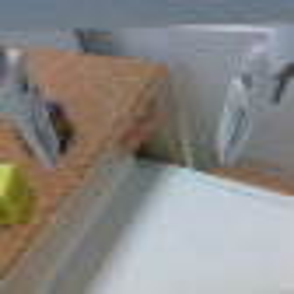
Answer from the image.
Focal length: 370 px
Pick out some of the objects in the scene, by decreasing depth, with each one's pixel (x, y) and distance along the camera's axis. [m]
- purple and yellow box: [57, 113], 0.339 m
- yellow block: [15, 194], 0.290 m

